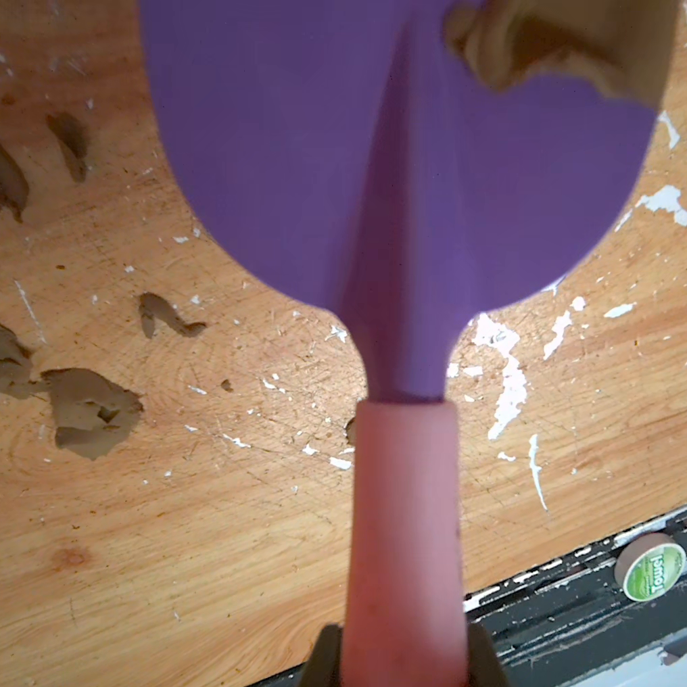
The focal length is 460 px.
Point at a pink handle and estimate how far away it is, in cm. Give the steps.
Location: (404, 666)
Endpoints: (347, 606), (462, 606)
Size in the image = 462 - 347 = 115 px
Real size: about 1.7 cm
Depth = focal length * real size / size in the image = 460 * 1.7 / 115 = 6.8 cm
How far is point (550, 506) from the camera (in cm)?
25.9
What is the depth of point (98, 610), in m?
0.216
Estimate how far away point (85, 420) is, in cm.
17.3
